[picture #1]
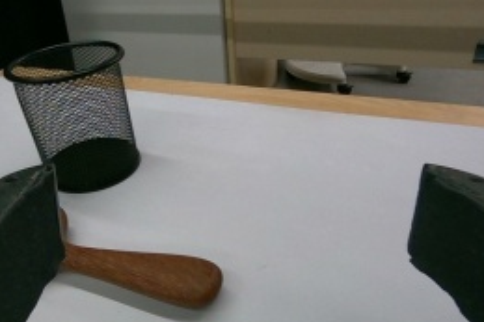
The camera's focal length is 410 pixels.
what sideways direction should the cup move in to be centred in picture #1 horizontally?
right

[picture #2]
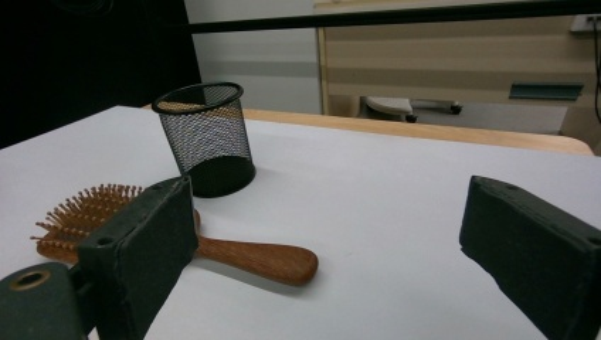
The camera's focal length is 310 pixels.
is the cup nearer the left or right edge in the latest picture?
left

